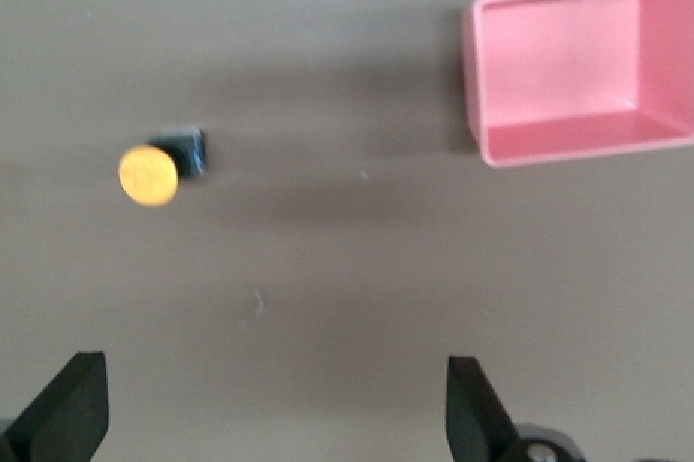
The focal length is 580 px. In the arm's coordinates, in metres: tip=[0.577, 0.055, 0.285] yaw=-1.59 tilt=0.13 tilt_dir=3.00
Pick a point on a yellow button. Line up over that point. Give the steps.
Yellow button: at (147, 174)
Spot straight below the gripper: (309, 145)
Gap right in the picture ≈ -0.104 m
Gap up in the picture ≈ -0.002 m
Picture right, in the arm's axes = (cos(yaw), sin(yaw)) = (cos(-1.59), sin(-1.59)) = (-0.019, -1.000)
Picture up, in the arm's axes = (-sin(yaw), cos(yaw)) = (1.000, -0.019)
Move = gap right · picture right + gap up · picture up = -0.104 · (-0.019, -1.000) + (-0.002) · (1.000, -0.019) = (0.000, 0.104) m
Target = tip + move = (0.577, 0.055) + (0.000, 0.104) = (0.577, 0.159) m
Distance to move = √(0.000² + 0.104²) = 0.104 m
Lined up to begin with (within 0.02 m)? 0.104 ≥ 0.02, so no
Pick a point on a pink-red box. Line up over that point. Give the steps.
Pink-red box: at (591, 68)
Spot straight below the gripper: (309, 145)
Gap right in the picture ≈ 0.211 m
Gap up in the picture ≈ 0.058 m
Picture right, in the arm's axes = (cos(yaw), sin(yaw)) = (cos(-1.59), sin(-1.59)) = (-0.019, -1.000)
Picture up, in the arm's axes = (-sin(yaw), cos(yaw)) = (1.000, -0.019)
Move = gap right · picture right + gap up · picture up = 0.211 · (-0.019, -1.000) + 0.058 · (1.000, -0.019) = (0.054, -0.212) m
Target = tip + move = (0.577, 0.055) + (0.054, -0.212) = (0.631, -0.157) m
Distance to move = √(0.054² + (-0.212)²) = 0.219 m
Lined up to begin with (within 0.02 m)? 0.219 ≥ 0.02, so no
